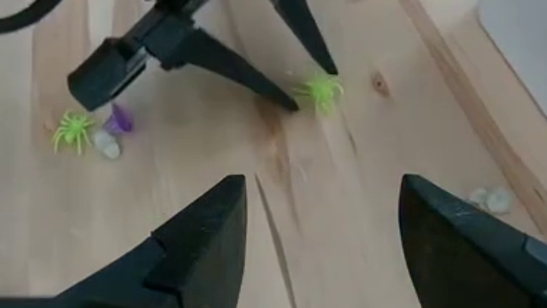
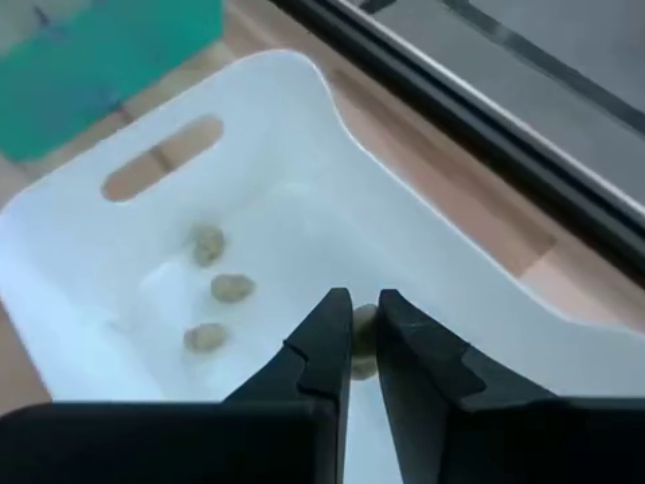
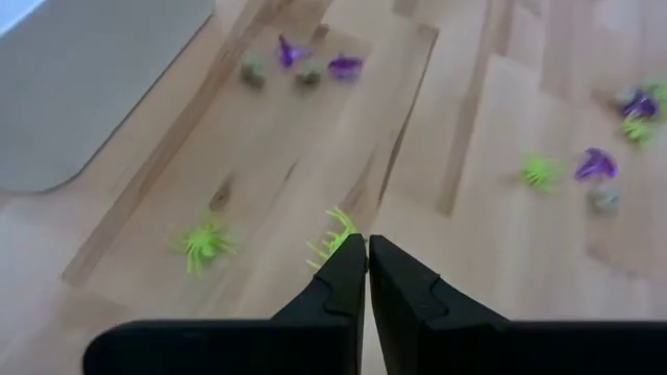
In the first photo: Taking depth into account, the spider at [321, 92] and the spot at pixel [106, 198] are 14 cm apart.
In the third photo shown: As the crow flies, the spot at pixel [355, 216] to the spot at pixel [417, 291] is 13 cm.
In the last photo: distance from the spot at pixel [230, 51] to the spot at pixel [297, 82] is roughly 5 cm
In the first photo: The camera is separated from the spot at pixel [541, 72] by 22 cm.
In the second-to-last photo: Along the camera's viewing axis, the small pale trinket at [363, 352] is 11 cm out.
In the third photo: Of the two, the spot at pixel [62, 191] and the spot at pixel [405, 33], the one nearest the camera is the spot at pixel [62, 191].
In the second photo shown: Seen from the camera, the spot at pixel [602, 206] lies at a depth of 21 cm.
